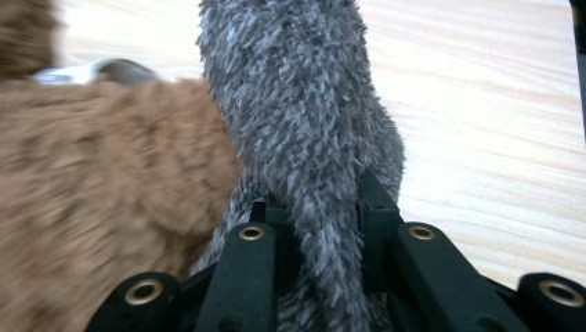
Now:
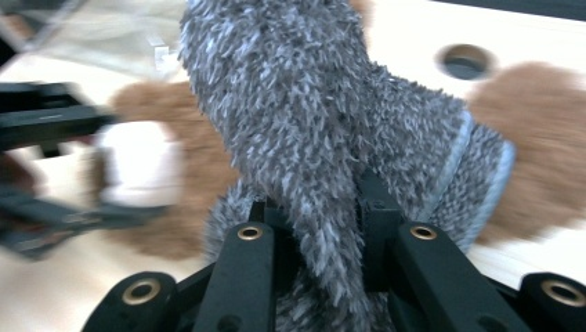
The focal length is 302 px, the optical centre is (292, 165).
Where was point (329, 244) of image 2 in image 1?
moved
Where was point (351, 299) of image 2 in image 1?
moved
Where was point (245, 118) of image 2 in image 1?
moved
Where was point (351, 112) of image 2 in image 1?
moved
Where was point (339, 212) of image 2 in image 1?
moved
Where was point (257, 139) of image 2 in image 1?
moved
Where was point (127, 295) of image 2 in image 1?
on the gripper
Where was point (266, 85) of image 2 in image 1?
moved
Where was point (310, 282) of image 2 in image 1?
on the gripper
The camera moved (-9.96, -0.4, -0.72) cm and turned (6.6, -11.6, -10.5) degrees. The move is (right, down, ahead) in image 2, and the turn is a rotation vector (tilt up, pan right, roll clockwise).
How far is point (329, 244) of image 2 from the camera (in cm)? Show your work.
Match in image 1: it moved, so can't triangulate
Estimated depth ≈ 7.5 cm
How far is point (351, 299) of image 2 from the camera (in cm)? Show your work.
Match in image 1: it moved, so can't triangulate
Estimated depth ≈ 7.3 cm
